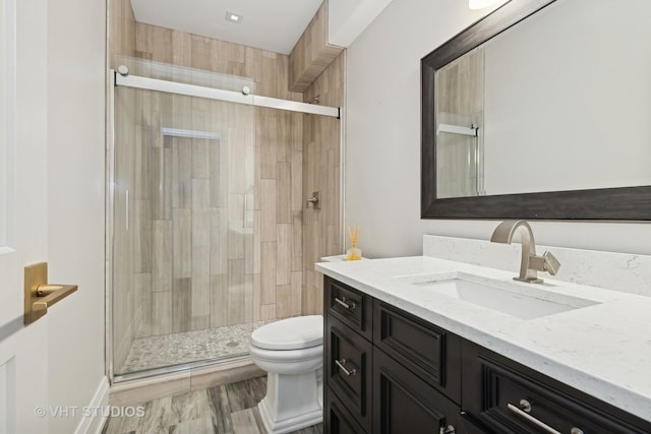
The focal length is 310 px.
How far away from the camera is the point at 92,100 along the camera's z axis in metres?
1.55

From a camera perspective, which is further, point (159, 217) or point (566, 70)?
point (159, 217)

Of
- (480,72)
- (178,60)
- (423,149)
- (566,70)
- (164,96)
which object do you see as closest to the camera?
(566,70)

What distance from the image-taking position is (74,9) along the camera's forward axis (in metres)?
1.33

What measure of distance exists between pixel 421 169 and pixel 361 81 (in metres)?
0.95

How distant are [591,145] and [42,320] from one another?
1.52m

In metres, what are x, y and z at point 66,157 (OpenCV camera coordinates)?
(-1.05, -0.24, 1.24)

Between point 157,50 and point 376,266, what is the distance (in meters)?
2.69

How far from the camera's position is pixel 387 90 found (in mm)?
1907

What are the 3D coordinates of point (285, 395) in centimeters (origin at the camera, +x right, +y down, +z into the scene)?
(-21, 95, 163)

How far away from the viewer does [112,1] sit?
187 cm

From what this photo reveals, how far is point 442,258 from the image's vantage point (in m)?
1.42

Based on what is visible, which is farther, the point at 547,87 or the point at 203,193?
the point at 203,193

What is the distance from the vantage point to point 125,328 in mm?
1874

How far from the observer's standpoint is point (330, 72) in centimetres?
262

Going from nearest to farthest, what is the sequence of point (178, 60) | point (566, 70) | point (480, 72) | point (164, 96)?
point (566, 70) → point (480, 72) → point (164, 96) → point (178, 60)

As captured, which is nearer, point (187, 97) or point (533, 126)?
point (533, 126)

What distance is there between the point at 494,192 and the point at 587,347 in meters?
0.86

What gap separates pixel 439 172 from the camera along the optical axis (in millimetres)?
1515

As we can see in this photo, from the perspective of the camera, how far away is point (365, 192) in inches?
84.5

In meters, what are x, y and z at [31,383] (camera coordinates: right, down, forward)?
(-0.56, 0.32, 0.58)

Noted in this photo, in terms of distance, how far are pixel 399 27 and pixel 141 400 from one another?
8.59 ft

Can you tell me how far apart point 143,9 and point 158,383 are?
2680mm
